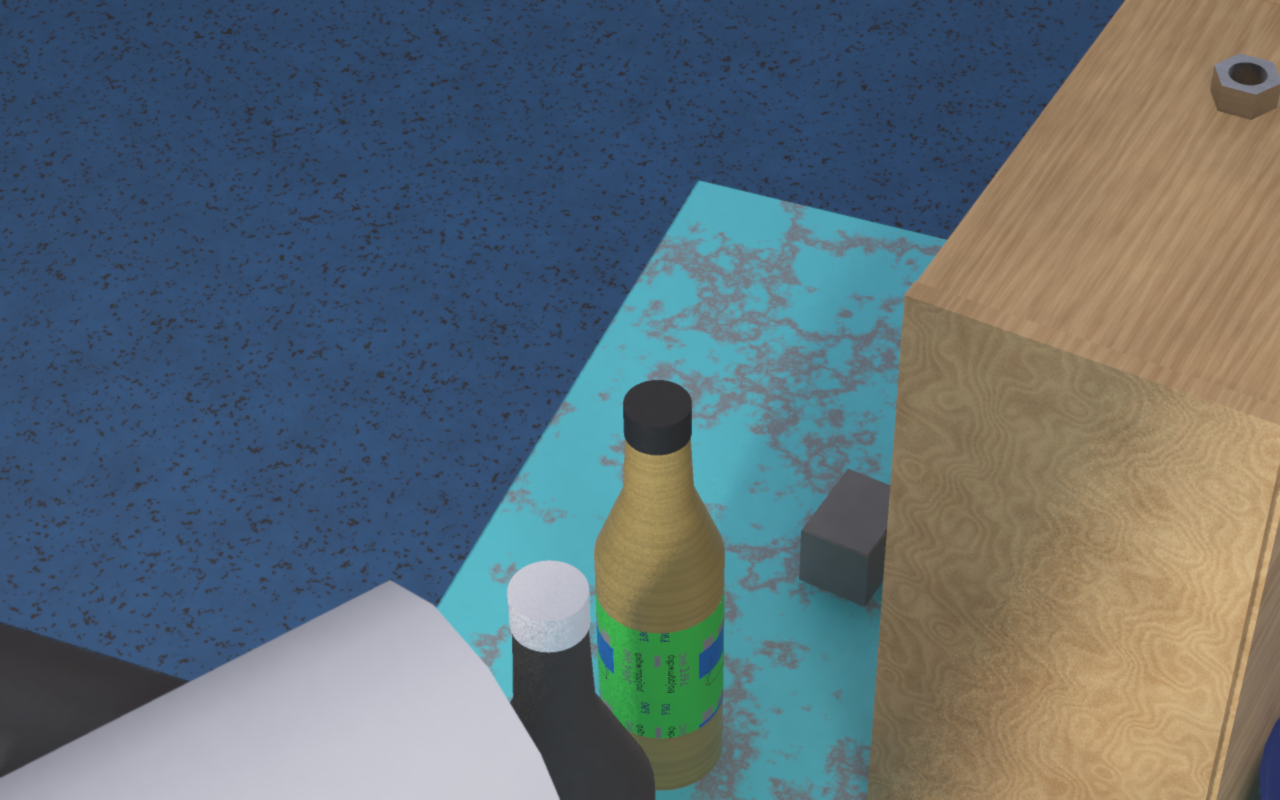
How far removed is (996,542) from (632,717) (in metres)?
0.23

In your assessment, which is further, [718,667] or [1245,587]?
[718,667]

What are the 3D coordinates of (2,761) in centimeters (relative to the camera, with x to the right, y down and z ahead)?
(-15.6, 8.8, 63.1)

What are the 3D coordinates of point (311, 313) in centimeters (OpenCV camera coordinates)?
(-33.3, -8.8, 262.0)

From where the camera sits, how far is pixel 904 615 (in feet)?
3.74

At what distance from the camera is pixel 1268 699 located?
1.16 meters

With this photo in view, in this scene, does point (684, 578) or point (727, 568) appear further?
point (727, 568)

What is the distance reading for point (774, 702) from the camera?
1.30m

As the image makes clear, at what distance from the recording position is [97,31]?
298.3 centimetres

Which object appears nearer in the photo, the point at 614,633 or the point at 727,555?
the point at 614,633

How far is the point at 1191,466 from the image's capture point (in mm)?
998

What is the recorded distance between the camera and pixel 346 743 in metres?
0.59

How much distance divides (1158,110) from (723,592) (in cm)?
29.5

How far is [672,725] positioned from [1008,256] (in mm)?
312

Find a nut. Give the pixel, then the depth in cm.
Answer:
(1245, 86), 109.3 cm

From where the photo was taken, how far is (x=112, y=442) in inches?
97.92

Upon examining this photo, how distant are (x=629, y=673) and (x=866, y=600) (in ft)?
0.60

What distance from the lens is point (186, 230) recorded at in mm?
2718
